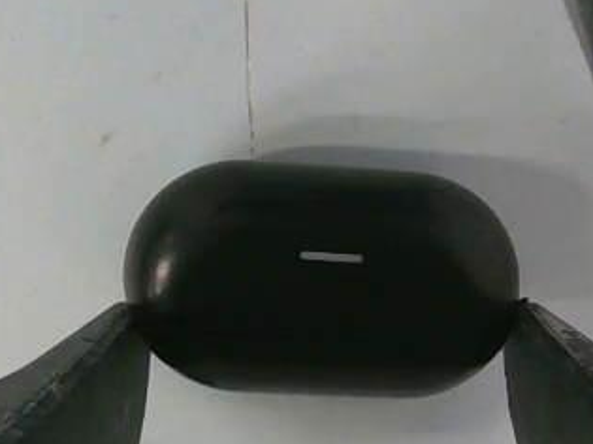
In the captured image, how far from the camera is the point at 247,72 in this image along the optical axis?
14.5cm

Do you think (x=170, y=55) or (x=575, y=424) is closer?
(x=575, y=424)

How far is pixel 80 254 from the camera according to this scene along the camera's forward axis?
15.1 cm

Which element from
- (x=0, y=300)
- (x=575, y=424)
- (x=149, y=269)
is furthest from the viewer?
(x=0, y=300)

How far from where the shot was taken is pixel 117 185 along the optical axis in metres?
0.149

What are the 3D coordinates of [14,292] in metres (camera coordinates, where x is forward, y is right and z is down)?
(0.153, -0.052, 0.013)

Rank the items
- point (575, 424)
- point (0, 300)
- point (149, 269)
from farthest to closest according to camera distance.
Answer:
point (0, 300) > point (149, 269) > point (575, 424)

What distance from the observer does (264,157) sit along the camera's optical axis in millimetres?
148

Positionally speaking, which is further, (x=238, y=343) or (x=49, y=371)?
(x=238, y=343)

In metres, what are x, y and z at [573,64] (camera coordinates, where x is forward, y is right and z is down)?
(0.147, 0.051, -0.029)

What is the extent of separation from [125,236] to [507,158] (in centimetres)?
7.2

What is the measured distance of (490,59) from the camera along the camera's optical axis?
14.6 cm

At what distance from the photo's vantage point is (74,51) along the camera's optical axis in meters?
0.143

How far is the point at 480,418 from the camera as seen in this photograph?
0.529 feet

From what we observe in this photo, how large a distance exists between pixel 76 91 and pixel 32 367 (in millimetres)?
56

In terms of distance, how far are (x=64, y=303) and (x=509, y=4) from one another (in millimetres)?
98

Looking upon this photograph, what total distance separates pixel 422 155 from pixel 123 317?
2.39 inches

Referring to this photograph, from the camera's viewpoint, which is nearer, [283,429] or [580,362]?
[580,362]

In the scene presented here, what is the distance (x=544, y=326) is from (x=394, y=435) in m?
0.048

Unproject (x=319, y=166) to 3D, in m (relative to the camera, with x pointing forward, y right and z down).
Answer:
(0.138, 0.004, -0.009)

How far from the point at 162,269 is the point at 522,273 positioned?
0.229 feet

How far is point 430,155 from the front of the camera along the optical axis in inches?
5.88

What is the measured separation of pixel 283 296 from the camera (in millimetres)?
130
